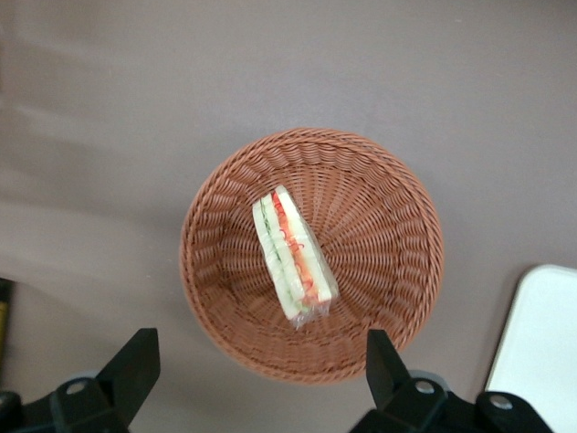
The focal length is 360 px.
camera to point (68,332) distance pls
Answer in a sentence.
It's 47.3 centimetres away.

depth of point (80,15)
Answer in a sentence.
I'd say 42.0 centimetres.

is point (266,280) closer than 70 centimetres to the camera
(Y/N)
Y.

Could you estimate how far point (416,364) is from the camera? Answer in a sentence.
Point (416,364) sits about 46.4 centimetres away.

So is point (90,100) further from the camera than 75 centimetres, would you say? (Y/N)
N.

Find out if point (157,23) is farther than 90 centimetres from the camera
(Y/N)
N.

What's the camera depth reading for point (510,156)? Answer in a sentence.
It's about 42.6 centimetres away.

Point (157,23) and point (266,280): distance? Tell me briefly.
Close to 33.3 centimetres.

